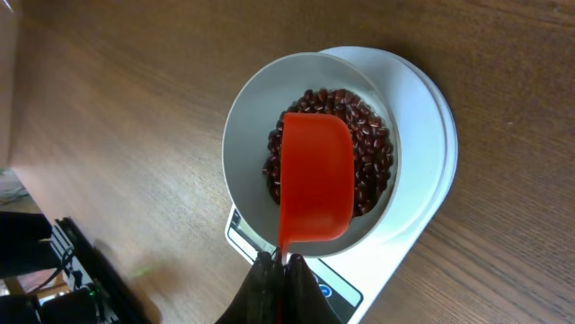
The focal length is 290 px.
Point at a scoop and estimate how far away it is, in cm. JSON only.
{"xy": [316, 196], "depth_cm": 12.4}
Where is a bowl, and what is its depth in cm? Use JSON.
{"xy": [302, 71], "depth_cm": 18.5}
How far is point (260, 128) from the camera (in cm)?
22.0
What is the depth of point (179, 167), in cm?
36.9
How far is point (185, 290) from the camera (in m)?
0.375
